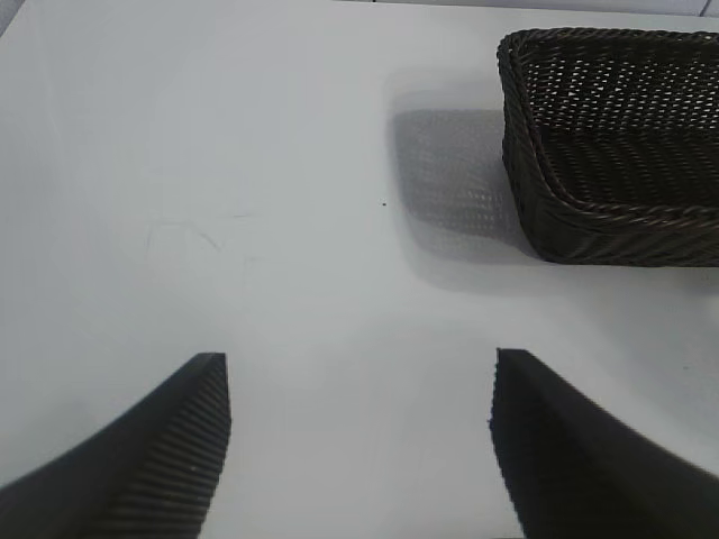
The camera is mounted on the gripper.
Tell me how far into the scene the basket near (612, 215) sits, measured from the camera. No need to be exact.
36 centimeters
Where along the depth axis is the spot at (657, 467), counting from the camera? No need to be exact.
8 centimeters
The spot at (191, 451) is how far from the camera? No need to be exact.
10 centimeters
Looking at this photo, what's the depth of the spot at (60, 188)? No need to be exact.
46 centimeters
